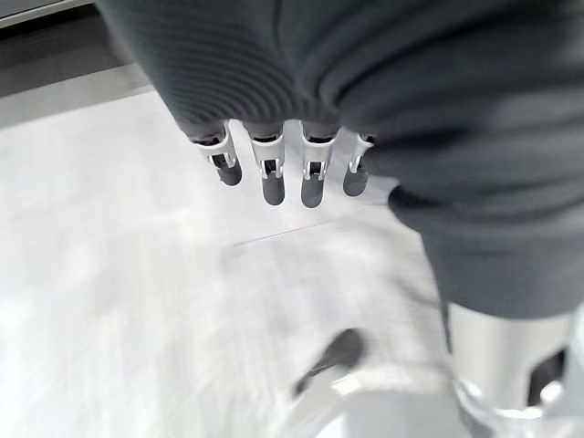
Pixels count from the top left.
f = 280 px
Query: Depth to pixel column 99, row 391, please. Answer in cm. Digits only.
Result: 51.1
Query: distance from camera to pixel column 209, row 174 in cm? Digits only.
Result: 64.9
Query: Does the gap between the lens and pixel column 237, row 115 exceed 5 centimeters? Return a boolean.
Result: True
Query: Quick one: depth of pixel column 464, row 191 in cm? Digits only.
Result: 8.5
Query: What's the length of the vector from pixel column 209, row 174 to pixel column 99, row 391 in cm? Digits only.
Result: 46.6
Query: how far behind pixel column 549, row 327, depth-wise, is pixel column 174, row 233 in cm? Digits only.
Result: 48.3
